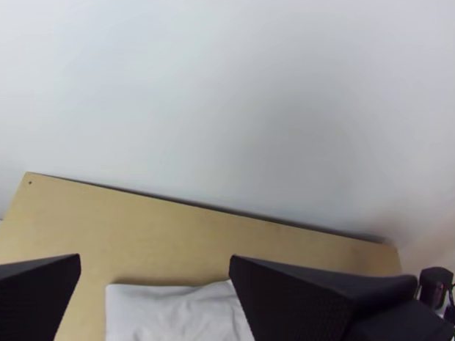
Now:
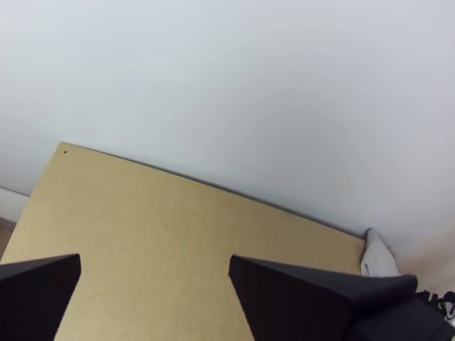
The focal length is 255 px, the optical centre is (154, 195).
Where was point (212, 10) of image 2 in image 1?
[142, 15]
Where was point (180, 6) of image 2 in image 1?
[106, 17]
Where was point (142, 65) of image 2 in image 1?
[83, 87]
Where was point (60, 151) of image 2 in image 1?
[25, 181]
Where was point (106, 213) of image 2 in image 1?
[71, 243]
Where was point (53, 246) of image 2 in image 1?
hidden
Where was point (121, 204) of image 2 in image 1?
[85, 233]
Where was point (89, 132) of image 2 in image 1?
[49, 160]
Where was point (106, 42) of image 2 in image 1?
[42, 69]
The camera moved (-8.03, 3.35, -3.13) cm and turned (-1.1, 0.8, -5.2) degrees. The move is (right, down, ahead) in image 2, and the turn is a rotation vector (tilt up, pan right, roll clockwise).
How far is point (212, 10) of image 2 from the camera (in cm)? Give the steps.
Match in image 1: (142, 15)
Lens distortion: too large to triangulate
Depth ≈ 28.5 cm
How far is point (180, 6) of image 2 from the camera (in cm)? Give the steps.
Match in image 1: (106, 17)
Lens distortion: too large to triangulate
Depth ≈ 28.9 cm
